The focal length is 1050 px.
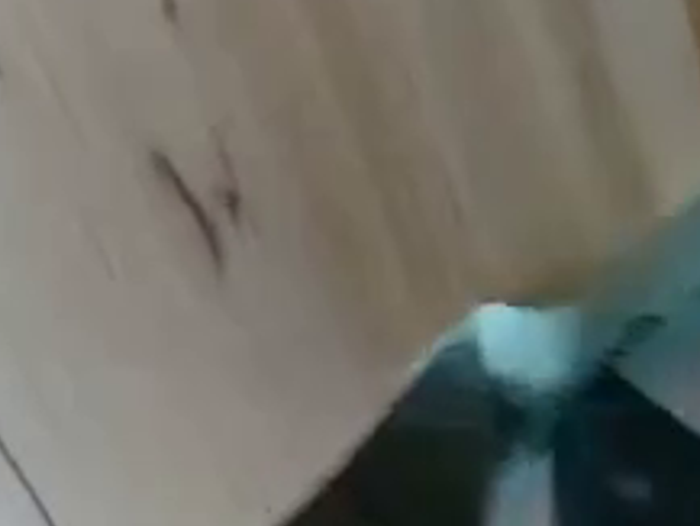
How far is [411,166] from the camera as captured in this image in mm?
90

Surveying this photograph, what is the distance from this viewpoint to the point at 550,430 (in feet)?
0.314

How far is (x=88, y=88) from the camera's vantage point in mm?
90

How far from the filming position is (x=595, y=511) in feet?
0.292

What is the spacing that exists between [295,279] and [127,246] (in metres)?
0.015

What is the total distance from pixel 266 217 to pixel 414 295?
0.59 inches

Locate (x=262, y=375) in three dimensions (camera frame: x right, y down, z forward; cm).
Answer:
(-0.8, 1.0, 10.0)

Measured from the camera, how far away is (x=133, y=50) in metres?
0.088

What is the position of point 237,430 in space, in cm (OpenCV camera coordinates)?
(-1.1, 1.6, 10.2)

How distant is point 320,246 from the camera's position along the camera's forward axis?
0.307 feet

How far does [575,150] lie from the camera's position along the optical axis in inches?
3.37

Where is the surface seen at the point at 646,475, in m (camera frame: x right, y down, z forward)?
(0.022, 0.016, 0.078)

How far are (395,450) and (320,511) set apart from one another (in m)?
0.012

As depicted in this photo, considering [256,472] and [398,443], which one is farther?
[256,472]

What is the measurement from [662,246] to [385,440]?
0.028 meters

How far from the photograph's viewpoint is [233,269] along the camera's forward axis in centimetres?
9.5

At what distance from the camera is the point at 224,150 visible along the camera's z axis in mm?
91
